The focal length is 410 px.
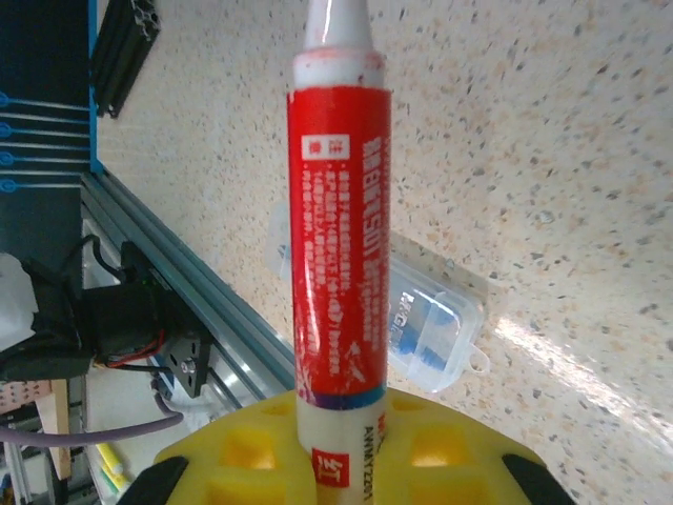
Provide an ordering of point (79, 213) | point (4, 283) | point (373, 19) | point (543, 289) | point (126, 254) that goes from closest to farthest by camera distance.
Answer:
point (543, 289) → point (373, 19) → point (4, 283) → point (126, 254) → point (79, 213)

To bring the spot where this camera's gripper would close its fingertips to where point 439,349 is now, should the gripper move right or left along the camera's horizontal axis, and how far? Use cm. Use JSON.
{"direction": "right", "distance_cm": 4.1}

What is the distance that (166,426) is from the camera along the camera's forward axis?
35.9 centimetres

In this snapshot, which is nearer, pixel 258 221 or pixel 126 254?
pixel 258 221

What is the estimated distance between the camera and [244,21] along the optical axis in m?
0.257

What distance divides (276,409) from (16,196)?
64.8cm

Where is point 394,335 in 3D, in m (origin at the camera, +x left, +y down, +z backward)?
(-0.026, 0.035, -0.186)

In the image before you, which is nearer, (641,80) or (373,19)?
(641,80)

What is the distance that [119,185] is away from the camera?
48.2cm

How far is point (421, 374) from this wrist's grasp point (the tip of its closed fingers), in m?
0.094

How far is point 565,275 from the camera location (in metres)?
0.137

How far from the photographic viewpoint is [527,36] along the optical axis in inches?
5.44

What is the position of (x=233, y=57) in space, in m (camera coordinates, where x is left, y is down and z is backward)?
(0.069, -0.131, -0.270)

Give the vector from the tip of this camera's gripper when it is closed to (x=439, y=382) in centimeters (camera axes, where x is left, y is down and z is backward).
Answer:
(-4.1, 1.8, -7.8)

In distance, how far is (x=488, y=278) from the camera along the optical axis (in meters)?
0.157

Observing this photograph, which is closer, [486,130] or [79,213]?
[486,130]

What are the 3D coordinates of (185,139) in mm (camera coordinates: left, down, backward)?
(125, -96, -335)

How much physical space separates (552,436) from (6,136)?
2.174ft

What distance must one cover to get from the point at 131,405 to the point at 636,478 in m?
0.568

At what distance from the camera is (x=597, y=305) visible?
0.131m

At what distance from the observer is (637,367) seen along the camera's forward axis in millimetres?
124

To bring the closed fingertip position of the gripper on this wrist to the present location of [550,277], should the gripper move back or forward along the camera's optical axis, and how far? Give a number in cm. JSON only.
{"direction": "forward", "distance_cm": 4.7}

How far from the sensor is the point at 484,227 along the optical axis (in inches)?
6.16

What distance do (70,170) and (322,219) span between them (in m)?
0.661

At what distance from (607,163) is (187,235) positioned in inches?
12.19

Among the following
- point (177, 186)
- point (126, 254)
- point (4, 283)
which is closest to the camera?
point (4, 283)

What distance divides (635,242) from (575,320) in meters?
0.031
